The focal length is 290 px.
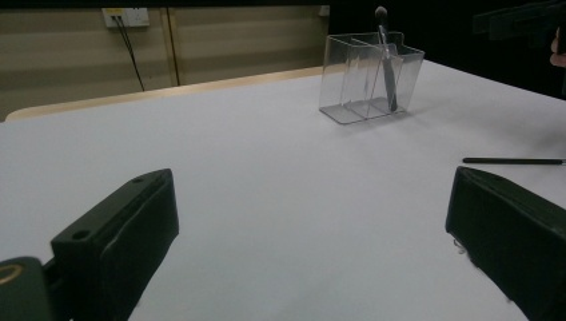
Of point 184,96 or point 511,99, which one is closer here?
point 184,96

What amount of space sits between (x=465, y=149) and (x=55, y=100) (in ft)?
4.875

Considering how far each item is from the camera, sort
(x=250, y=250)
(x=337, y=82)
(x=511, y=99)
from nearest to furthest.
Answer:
(x=250, y=250) < (x=337, y=82) < (x=511, y=99)

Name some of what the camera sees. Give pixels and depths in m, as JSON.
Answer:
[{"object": "organizer", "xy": [370, 76], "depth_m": 0.357}]

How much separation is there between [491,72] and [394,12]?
43.2 cm

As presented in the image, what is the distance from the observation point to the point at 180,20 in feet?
4.473

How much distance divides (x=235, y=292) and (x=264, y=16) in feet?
5.390

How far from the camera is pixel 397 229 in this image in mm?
233

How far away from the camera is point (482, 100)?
481mm

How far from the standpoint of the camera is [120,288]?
0.064m

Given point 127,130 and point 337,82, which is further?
point 337,82

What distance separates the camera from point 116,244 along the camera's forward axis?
2.46 inches

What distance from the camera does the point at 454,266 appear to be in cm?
20.6

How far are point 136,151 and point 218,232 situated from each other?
0.488 ft

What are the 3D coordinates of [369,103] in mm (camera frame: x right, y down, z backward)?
(112, -75, -381)

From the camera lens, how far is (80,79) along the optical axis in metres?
1.230

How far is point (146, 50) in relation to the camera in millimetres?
1331

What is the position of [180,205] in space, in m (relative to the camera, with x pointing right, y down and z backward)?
(-0.086, 0.037, -0.242)
